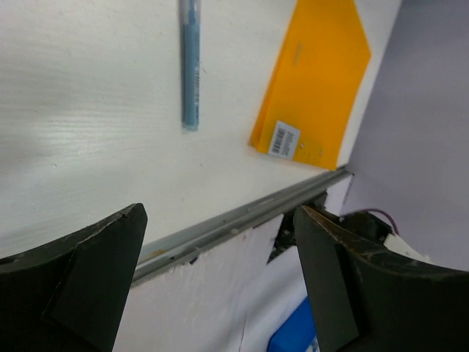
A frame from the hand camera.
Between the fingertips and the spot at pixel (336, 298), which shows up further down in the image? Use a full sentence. The spot at pixel (336, 298) is further down in the image.
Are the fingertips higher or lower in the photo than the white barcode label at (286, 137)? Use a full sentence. In the photo, the fingertips appear lower than the white barcode label at (286, 137).
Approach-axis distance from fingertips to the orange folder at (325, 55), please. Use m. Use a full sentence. Moving straight along its axis, the tool tip reaches the level of the orange folder at (325, 55) after 0.300 meters.
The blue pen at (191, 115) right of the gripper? No.
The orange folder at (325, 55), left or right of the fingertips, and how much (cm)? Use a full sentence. Compared with the fingertips, the orange folder at (325, 55) sits off to the side by 13.5 centimeters right.
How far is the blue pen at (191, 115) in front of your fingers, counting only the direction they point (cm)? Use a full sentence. Counting only the direction the gripper points, the blue pen at (191, 115) is ahead of the jaw tips by 10.7 centimeters.
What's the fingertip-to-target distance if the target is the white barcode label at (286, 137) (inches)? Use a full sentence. From the end effector fingertips to the white barcode label at (286, 137) it is 9.7 inches.
